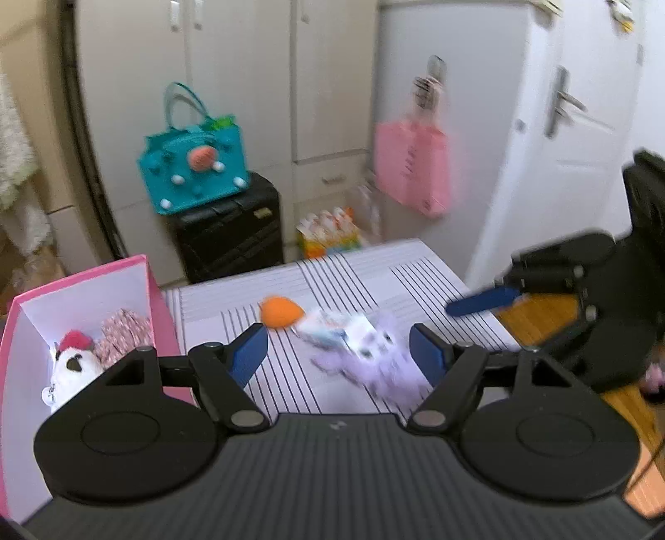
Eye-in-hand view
If a spotlight crossed the photo starting at the left edge, would it light the teal bag at 195,165 after or before lighting the centre? before
Someone mistakenly called the bigger of these two the smaller one. Which did they call smaller, the teal bag at 195,165 or the orange soft ball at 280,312? the teal bag
Which side of the frame should the arm head for if it wants to touch the pink box at 75,302: left or right? left
For someone behind the camera facing the same way, is the pink box at 75,302 on their right-hand side? no
If only a small saucer is free to put one down on, which would fit on it less easily, the teal bag at 195,165 or the orange soft ball? the teal bag
